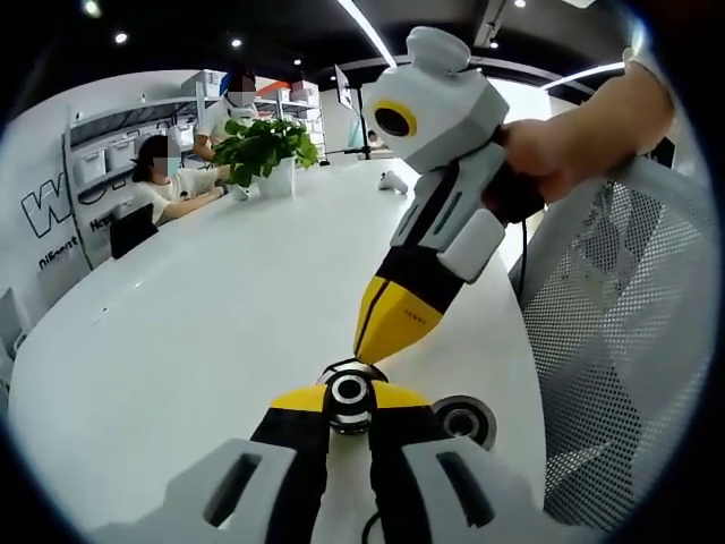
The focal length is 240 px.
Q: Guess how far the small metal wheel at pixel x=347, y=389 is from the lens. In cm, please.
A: About 12.7 centimetres.
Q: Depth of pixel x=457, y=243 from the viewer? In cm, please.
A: 9.9 centimetres, roughly.
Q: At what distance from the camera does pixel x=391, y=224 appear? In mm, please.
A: 397 millimetres.
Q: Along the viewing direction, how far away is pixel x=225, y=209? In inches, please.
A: 28.8 inches.
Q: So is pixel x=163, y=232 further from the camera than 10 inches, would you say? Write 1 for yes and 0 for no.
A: 1
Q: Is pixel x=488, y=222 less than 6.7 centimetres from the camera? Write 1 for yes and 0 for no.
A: 0
